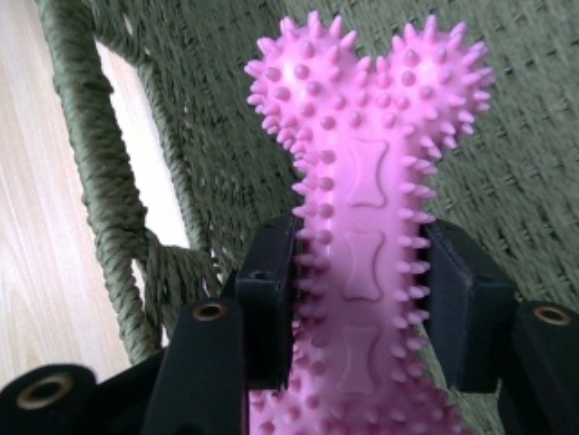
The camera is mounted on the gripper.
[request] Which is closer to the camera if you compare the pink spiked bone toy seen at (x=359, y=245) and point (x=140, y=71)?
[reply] the pink spiked bone toy seen at (x=359, y=245)
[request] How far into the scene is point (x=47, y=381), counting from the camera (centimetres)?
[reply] approx. 6 centimetres
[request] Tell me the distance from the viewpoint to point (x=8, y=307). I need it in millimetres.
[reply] approx. 272 millimetres
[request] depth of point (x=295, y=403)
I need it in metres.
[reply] approx. 0.08 metres
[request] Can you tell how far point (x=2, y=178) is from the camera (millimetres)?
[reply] approx. 286 millimetres
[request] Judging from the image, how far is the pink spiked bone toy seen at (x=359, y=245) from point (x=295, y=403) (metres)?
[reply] approx. 0.03 metres
